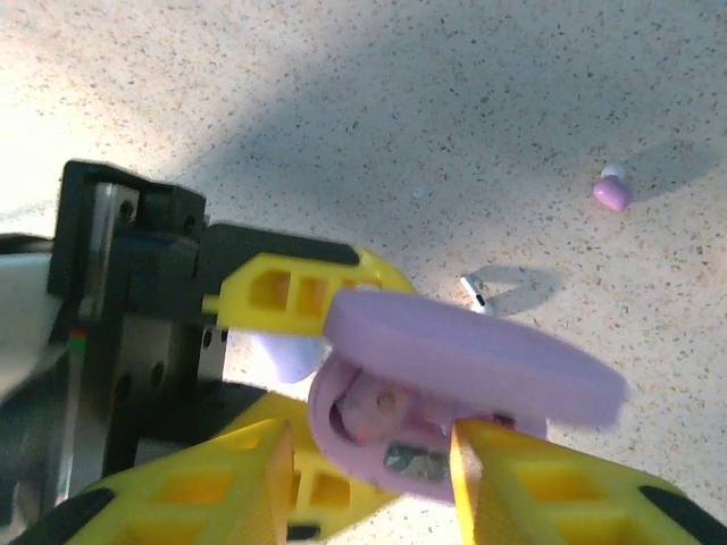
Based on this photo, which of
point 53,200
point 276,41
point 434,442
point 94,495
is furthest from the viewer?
point 53,200

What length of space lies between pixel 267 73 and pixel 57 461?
0.286m

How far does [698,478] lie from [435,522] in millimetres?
155

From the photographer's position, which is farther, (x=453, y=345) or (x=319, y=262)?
(x=319, y=262)

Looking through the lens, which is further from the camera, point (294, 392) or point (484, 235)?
point (294, 392)

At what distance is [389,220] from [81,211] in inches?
8.17

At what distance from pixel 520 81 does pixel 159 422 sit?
273 mm

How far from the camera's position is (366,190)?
299 mm

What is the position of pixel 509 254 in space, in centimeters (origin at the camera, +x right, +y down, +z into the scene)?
(9.0, -1.4, 27.7)

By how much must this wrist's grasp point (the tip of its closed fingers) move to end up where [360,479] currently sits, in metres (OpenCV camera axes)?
(-0.002, 0.016, 0.017)

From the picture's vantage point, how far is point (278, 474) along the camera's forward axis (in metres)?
0.081

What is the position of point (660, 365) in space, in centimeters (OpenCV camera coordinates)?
(17.2, 5.1, 25.7)

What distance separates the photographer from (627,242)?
0.860 feet

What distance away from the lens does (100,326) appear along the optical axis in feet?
0.344

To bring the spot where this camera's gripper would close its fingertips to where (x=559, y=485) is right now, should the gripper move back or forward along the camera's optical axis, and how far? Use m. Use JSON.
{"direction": "back", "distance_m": 0.021}

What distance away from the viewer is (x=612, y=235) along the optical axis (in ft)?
0.866

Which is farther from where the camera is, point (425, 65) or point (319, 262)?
point (425, 65)

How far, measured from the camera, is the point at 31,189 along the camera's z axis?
14.39 inches

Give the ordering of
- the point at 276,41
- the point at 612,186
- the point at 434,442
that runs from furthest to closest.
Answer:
the point at 276,41 → the point at 612,186 → the point at 434,442

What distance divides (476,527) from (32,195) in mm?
428

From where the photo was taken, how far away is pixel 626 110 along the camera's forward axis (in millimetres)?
263

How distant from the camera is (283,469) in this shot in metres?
0.084

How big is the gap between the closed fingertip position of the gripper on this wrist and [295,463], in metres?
0.031

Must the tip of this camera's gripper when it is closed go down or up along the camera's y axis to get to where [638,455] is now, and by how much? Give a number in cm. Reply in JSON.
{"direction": "down", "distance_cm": 7.1}

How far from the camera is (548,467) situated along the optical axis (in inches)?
2.77

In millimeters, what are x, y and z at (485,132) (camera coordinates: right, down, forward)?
(77, -92, 282)

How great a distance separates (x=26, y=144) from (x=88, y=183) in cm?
34.7
